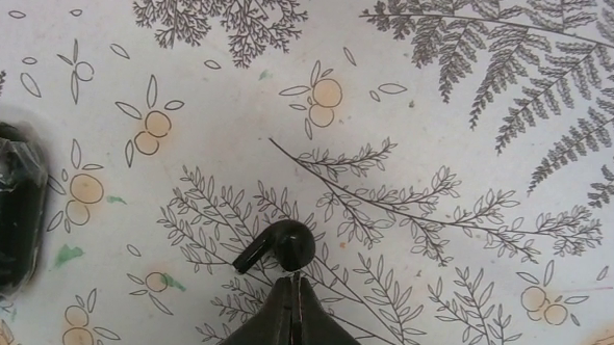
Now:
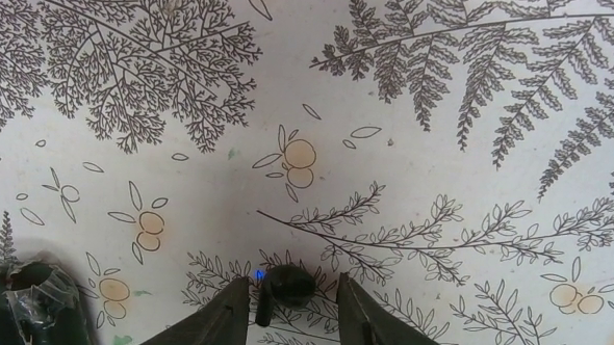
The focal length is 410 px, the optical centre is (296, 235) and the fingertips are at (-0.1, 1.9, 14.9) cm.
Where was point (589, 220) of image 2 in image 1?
[567, 225]
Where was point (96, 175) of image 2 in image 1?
[120, 59]
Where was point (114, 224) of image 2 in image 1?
[117, 116]
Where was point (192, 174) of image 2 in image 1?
[218, 84]
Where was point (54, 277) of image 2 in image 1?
[31, 146]
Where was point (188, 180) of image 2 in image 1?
[212, 90]
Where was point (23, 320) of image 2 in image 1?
out of view
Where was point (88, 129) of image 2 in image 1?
[132, 12]
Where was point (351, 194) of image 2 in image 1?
[363, 145]
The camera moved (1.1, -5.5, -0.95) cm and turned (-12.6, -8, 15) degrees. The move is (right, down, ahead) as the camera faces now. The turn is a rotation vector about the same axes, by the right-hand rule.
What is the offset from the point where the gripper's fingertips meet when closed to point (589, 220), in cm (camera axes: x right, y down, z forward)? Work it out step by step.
Same point in image 1: (567, 225)
Lens distortion: small
Corrected for the turn = (567, 225) rotated by (12.6, 8, -15) degrees = (649, 35)
Parallax in y = 35 − 220 = -185 px
Pixels from centre = 35 − 235 = -200 px
Depth = (focal length × move down − pixels from centre × move ahead) ÷ parallax = (410 × (-5.5) − (-200) × (-0.95)) ÷ (-185) = (-2255 − 190) ÷ (-185) = -2445 ÷ (-185) = 13.2 cm
Right of the camera ≈ 9.6 cm
Down from the camera ≈ -0.5 cm
Offset = (right, down, depth) − fingertips = (9.6, -0.5, 13.2) − (-0.1, 1.9, 14.9) = (9.7, -2.4, -1.7) cm
Between the fingers? no
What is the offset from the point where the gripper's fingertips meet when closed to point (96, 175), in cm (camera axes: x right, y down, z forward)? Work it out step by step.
Same point in image 1: (120, 59)
Lens distortion: small
Corrected for the turn = (120, 59) rotated by (12.6, 8, -15) degrees = (116, 5)
Parallax in y = 5 − 175 = -170 px
Pixels from centre = 5 − 235 = -230 px
Depth = (focal length × move down − pixels from centre × move ahead) ÷ parallax = (410 × (-5.5) − (-230) × (-0.95)) ÷ (-170) = (-2255 − 218.5) ÷ (-170) = -2473.5 ÷ (-170) = 14.6 cm
Right of the camera = (x − centre x) × depth ÷ focal length = (96 − 296) × 14.6 ÷ 410 = -7.1 cm
Down from the camera = (y − centre y) × depth ÷ focal length = (175 − 235) × 14.6 ÷ 410 = -2.1 cm
Offset = (right, down, depth) − fingertips = (-7.1, -2.1, 14.6) − (-0.1, 1.9, 14.9) = (-7.0, -4.0, -0.3) cm
Between the fingers? no
